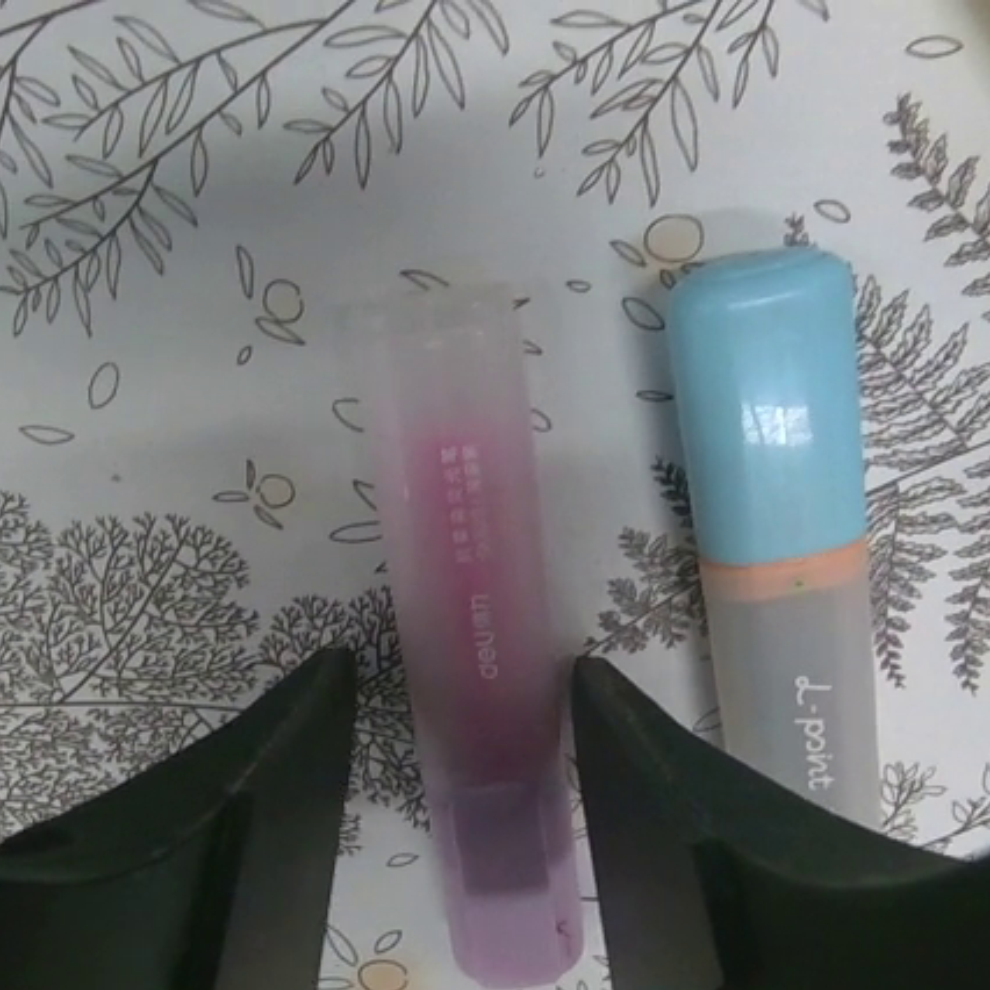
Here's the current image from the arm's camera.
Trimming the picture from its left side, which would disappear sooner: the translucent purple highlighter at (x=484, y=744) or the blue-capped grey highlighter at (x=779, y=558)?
the translucent purple highlighter
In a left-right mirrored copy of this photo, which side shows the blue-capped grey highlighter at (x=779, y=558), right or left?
left
